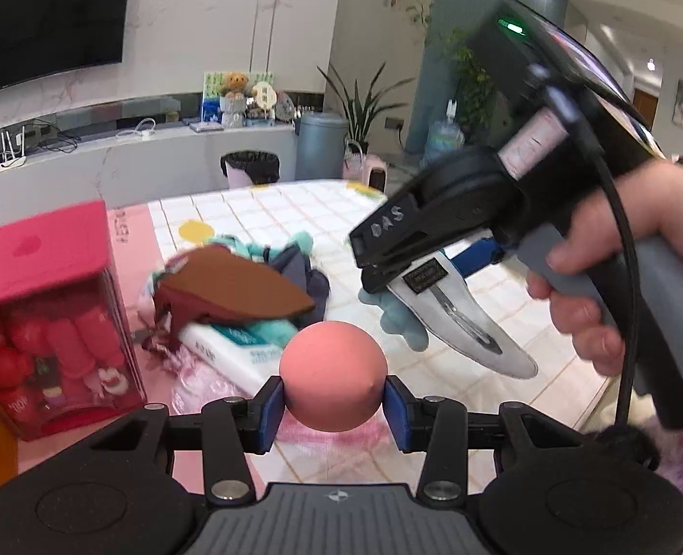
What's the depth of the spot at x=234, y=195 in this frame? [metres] 0.527 metres
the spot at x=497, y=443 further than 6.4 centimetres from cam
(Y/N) Y
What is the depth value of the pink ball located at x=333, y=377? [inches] 5.1 inches
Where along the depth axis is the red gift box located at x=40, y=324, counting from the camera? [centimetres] 15.3 centimetres
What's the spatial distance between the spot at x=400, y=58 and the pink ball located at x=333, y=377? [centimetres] 251.3 centimetres
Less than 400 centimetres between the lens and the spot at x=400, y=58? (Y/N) Y
